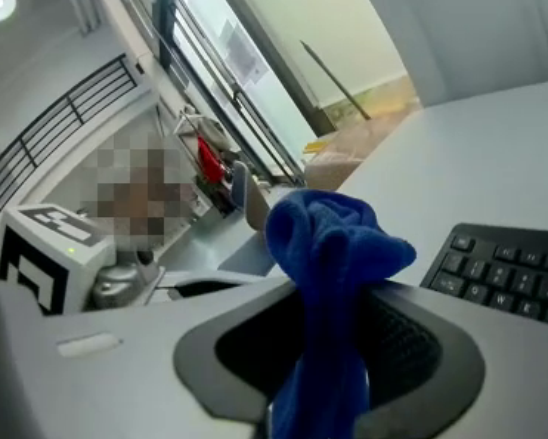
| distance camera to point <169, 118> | 366 centimetres |
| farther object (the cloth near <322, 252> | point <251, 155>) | Point <251, 155> |
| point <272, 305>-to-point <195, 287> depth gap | 9 centimetres |
